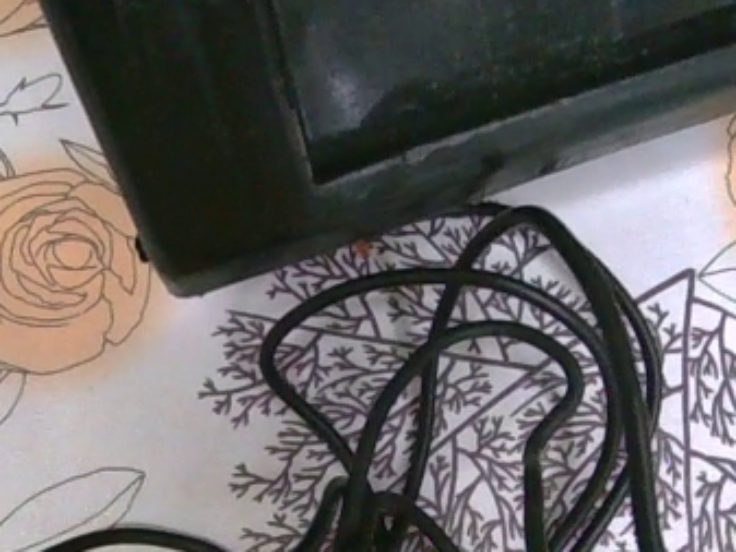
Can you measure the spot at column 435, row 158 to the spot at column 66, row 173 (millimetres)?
54 millimetres
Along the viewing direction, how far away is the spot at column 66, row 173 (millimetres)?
106 millimetres
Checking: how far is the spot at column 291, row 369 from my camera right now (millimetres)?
102 millimetres
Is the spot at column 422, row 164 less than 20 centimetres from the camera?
yes
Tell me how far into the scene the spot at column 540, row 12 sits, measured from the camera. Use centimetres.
7.3 centimetres
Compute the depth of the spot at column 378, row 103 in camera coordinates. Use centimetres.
7.1 centimetres
